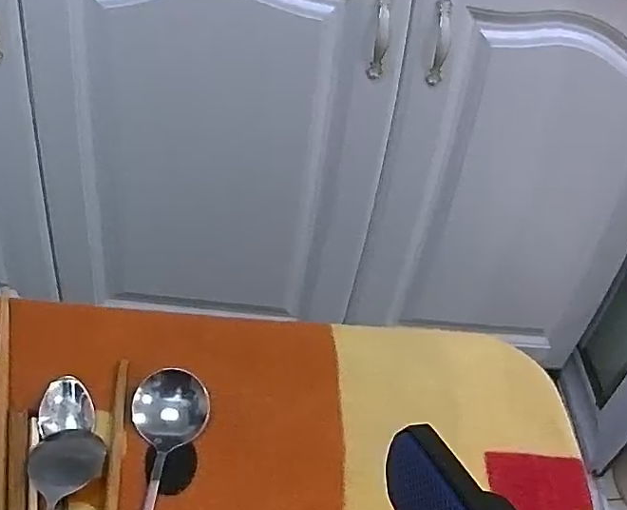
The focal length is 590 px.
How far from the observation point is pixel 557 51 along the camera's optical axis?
641 millimetres

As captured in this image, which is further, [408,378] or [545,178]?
[545,178]

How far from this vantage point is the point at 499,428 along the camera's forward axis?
0.326 meters

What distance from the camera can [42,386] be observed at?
0.964ft

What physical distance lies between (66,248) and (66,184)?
0.115m

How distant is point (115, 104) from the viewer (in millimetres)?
652

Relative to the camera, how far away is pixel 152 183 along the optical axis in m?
0.729

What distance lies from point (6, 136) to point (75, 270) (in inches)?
9.41

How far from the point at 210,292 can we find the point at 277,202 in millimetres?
190

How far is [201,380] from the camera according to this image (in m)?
0.319

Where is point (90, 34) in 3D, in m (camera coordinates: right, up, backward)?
(-0.239, 0.253, -0.595)

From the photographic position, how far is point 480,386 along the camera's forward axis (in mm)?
349

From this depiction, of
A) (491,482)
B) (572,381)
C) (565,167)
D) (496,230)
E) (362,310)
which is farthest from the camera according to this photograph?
(572,381)

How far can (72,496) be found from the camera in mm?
247

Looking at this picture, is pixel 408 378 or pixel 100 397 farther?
pixel 408 378

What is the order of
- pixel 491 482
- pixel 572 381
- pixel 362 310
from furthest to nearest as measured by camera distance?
1. pixel 572 381
2. pixel 362 310
3. pixel 491 482

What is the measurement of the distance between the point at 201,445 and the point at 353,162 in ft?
1.636

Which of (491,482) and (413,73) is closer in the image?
(491,482)

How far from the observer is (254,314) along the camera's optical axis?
88.8cm

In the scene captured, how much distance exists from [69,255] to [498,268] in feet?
2.080

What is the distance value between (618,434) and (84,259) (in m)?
0.916

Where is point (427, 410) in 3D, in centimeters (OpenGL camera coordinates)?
(6.9, -8.7, -32.9)

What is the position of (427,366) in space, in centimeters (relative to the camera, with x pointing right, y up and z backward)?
(7.2, -6.7, -35.5)
